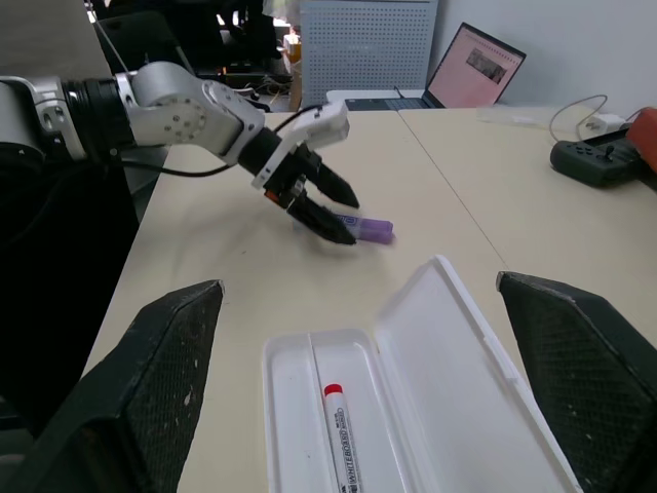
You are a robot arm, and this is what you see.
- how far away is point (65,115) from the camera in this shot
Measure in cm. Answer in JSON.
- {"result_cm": 31.4}
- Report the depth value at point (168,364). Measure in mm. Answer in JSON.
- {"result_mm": 69}
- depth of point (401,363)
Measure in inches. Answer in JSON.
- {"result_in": 11.5}
